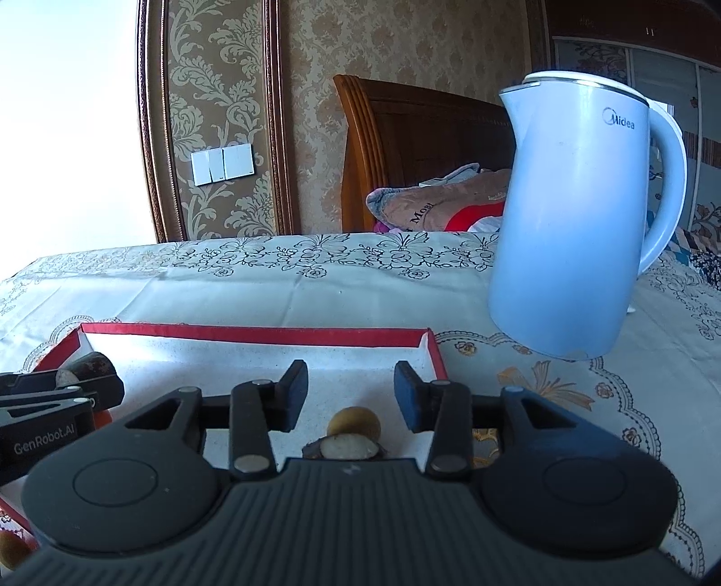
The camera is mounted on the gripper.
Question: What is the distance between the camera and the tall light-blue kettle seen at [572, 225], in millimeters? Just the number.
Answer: 213

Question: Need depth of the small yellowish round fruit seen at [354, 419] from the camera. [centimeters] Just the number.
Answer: 17.1

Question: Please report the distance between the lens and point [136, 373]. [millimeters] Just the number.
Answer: 235

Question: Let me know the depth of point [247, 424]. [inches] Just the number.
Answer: 2.8

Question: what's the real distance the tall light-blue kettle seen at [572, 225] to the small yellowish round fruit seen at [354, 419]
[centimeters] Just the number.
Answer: 21.0

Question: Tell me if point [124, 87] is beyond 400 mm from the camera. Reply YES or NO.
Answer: YES

